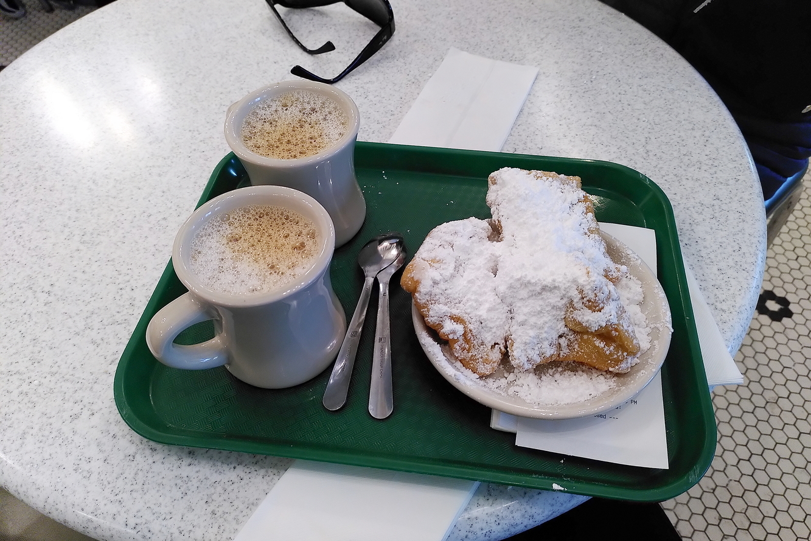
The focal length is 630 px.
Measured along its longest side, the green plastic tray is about 34.6 cm.
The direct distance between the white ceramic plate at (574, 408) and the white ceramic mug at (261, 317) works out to 17.3 cm.
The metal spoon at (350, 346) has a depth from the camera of 38.9 cm.
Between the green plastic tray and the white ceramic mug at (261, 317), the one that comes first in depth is the white ceramic mug.
